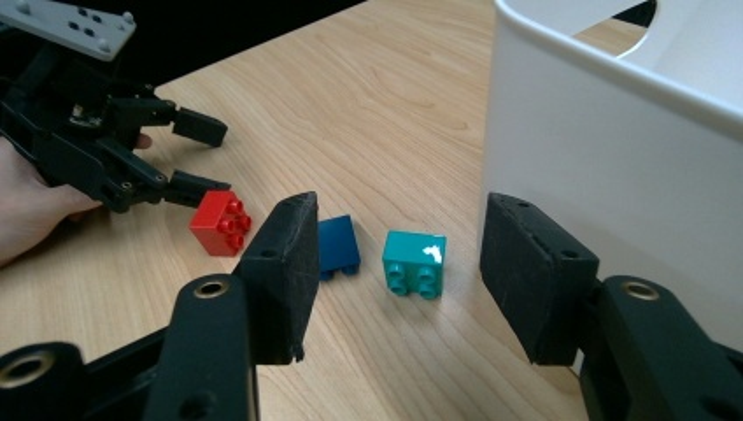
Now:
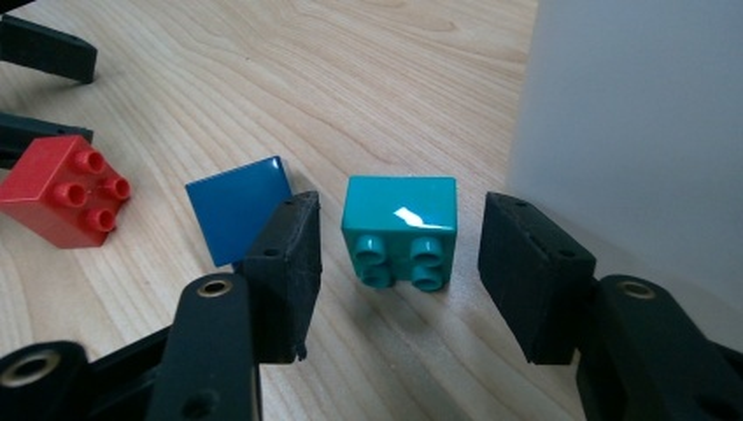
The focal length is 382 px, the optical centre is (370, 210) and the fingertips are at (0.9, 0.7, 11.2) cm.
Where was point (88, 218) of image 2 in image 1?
[231, 239]
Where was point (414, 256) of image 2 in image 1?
[419, 277]
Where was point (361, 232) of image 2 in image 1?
[392, 261]
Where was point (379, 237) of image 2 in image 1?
[401, 265]
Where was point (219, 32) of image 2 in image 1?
[304, 116]
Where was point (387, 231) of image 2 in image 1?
[406, 262]
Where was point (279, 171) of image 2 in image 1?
[349, 223]
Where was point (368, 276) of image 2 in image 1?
[394, 287]
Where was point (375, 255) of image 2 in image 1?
[399, 274]
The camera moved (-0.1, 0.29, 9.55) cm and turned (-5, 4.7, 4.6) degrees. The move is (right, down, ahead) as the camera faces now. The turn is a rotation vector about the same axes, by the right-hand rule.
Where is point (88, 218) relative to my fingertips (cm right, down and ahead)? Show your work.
In image 1: (231, 239)
Lens distortion: small
With the camera's turn undone = (231, 239) rotated by (5, -4.7, -4.6) degrees = (197, 219)
Disparity in x = 197 - 88 = 109 px
Pixels from centre = 197 - 370 = -173 px
Depth = (focal length * move right - pixels from centre * move ahead) / disparity = (382 * (-0.1) - (-173) * 9.55) / 109 = (-38.2 - (-1652.15)) / 109 = 1613.95 / 109 = 14.8 cm
Right of the camera ~ -11.1 cm
Down from the camera ~ 0.3 cm
Offset = (right, down, depth) - fingertips = (-11.1, 0.3, 14.8) - (0.9, 0.7, 11.2) = (-12.0, -0.4, 3.6) cm
Between the fingers? no
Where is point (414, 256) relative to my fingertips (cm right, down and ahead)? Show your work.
In image 1: (419, 277)
Lens distortion: small
With the camera's turn undone = (419, 277) rotated by (5, -4.7, -4.6) degrees = (391, 240)
Disparity in x = 391 - 414 = -23 px
Pixels from centre = 391 - 370 = 21 px
Depth = (focal length * move right - pixels from centre * move ahead) / disparity = (382 * (-0.1) - 21 * 9.55) / (-23) = (-38.2 - 200.55) / (-23) = -238.75 / (-23) = 10.4 cm
Right of the camera = (x - centre x) * depth / focal length = (414 - 370) * 10.4 / 382 = 1.2 cm
Down from the camera = (y - centre y) * depth / focal length = (256 - 210) * 10.4 / 382 = 1.3 cm
Offset = (right, down, depth) - fingertips = (1.2, 1.3, 10.4) - (0.9, 0.7, 11.2) = (0.3, 0.6, -0.8) cm
Between the fingers? yes
